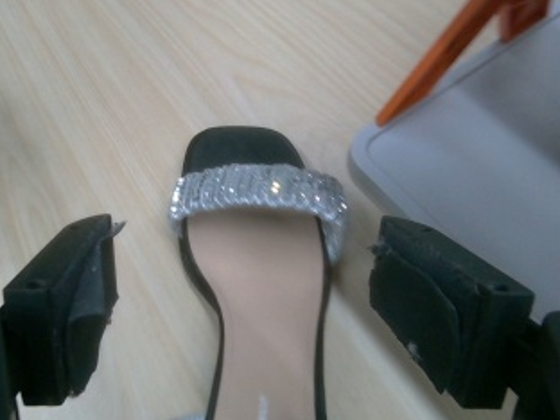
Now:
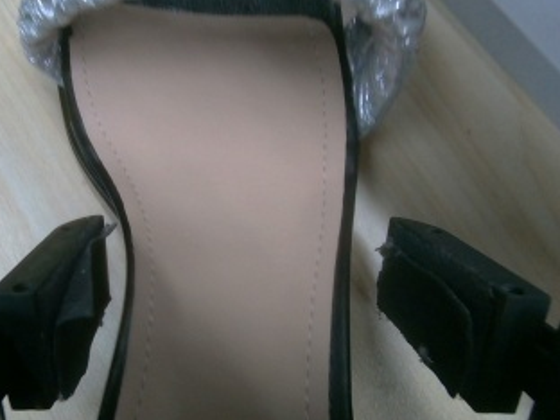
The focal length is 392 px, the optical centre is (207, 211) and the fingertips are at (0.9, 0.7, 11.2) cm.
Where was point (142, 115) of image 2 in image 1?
[221, 252]
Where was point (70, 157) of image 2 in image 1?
[181, 273]
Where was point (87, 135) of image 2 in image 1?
[191, 262]
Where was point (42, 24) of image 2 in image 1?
[181, 214]
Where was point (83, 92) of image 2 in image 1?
[194, 242]
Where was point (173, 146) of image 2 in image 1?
[237, 268]
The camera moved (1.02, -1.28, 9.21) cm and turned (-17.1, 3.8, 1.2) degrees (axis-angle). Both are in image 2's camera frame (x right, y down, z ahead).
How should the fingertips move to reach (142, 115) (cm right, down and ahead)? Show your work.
Same point in image 1: (221, 252)
Lens distortion: small
With the camera's turn undone = (221, 252) rotated by (17.1, -3.8, -1.2) degrees = (194, 134)
Parallax in x = 194 − 142 = 52 px
Pixels from centre = 194 − 207 = -13 px
Depth = (focal length × move right − pixels from centre × move ahead) ÷ parallax = (392 × 1.02 − (-13) × 9.21) ÷ 52 = (399.84 − (-119.73)) ÷ 52 = 519.57 ÷ 52 = 10.0 cm
Right of the camera = (x − centre x) × depth ÷ focal length = (142 − 207) × 10.0 ÷ 392 = -1.7 cm
Down from the camera = (y − centre y) × depth ÷ focal length = (115 − 211) × 10.0 ÷ 392 = -2.4 cm
From the fingertips = (right, down, depth) − fingertips = (-1.7, -2.4, 10.0) − (0.9, 0.7, 11.2) = (-2.6, -3.1, -1.2) cm
Would the fingertips close on that exact spot? no
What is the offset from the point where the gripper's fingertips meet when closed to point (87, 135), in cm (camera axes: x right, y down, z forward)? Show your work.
Same point in image 1: (191, 262)
Lens distortion: small
With the camera's turn undone = (191, 262) rotated by (17.1, -3.8, -1.2) degrees = (164, 145)
Parallax in x = 164 − 87 = 77 px
Pixels from centre = 164 − 207 = -43 px
Depth = (focal length × move right − pixels from centre × move ahead) ÷ parallax = (392 × 1.02 − (-43) × 9.21) ÷ 77 = (399.84 − (-396.03)) ÷ 77 = 795.87 ÷ 77 = 10.3 cm
Right of the camera = (x − centre x) × depth ÷ focal length = (87 − 207) × 10.3 ÷ 392 = -3.2 cm
Down from the camera = (y − centre y) × depth ÷ focal length = (135 − 211) × 10.3 ÷ 392 = -2.0 cm
From the fingertips = (right, down, depth) − fingertips = (-3.2, -2.0, 10.3) − (0.9, 0.7, 11.2) = (-4.1, -2.7, -0.9) cm
Would the fingertips close on that exact spot? no
